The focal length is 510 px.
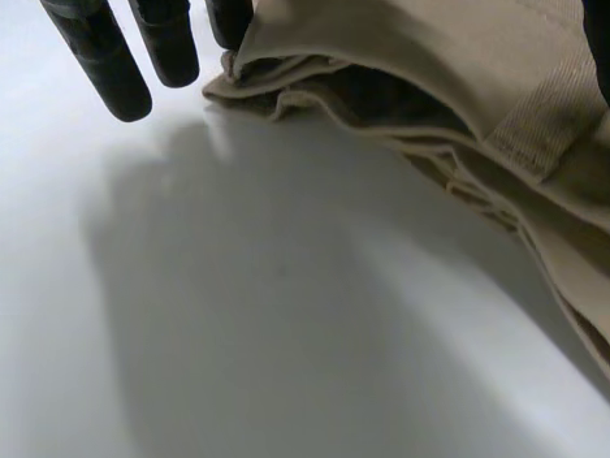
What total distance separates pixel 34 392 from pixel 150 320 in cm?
6.1

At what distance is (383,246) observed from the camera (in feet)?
0.973

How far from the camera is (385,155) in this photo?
0.343m

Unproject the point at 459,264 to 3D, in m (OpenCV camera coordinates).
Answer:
(0.088, 0.020, 0.287)

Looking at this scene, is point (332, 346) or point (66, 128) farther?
point (66, 128)

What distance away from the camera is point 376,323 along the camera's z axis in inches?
10.45

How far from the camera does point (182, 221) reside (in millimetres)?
312

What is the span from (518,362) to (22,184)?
1.026 ft

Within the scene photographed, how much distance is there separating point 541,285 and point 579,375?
0.170 feet

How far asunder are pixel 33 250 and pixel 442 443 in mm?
246

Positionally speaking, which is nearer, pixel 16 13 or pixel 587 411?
pixel 587 411

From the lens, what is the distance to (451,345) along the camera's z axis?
0.841ft

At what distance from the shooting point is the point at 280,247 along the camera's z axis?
0.299 m

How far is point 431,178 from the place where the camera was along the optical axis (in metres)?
0.327

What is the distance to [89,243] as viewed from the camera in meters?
0.303

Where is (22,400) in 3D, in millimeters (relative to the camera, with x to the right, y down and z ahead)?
(-133, 81, 245)

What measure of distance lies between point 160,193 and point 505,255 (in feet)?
0.701

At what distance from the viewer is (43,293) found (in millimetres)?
282

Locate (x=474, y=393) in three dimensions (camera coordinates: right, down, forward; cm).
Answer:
(8.2, 7.9, 24.1)

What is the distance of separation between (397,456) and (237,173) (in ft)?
0.647

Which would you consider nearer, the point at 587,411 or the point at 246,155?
the point at 587,411
